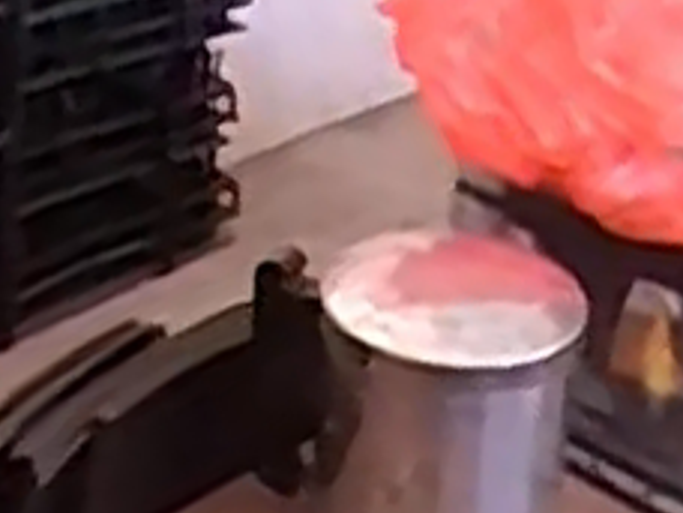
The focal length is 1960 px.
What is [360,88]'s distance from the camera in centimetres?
230.9

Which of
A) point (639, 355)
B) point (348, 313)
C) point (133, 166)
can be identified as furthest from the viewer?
point (133, 166)

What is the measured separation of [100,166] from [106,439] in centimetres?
122.0

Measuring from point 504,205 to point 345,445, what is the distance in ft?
0.424

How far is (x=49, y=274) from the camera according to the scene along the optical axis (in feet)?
6.141

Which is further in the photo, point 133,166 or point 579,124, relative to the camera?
point 133,166

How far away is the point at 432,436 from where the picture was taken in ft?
2.018

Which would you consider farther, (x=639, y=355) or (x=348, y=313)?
(x=639, y=355)

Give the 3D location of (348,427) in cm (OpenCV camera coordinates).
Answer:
(0.2, 5.4, 62.6)

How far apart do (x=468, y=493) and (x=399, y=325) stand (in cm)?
6.0

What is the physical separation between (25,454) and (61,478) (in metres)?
0.015

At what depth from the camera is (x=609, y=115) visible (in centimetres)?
65.8

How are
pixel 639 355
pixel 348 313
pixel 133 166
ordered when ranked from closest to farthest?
1. pixel 348 313
2. pixel 639 355
3. pixel 133 166

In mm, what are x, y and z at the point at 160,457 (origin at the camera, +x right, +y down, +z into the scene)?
(-62, 68, 670)

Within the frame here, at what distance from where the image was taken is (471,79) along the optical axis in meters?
0.646

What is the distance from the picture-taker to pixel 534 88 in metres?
0.669

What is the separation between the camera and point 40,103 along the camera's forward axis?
173.4 centimetres

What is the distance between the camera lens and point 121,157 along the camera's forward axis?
186.1cm

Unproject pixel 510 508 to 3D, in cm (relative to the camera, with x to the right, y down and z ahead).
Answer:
(5.3, 7.9, 62.7)

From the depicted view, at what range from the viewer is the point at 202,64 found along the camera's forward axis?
1.882 m

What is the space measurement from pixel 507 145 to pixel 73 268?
1272 mm

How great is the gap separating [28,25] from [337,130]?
2.291 feet
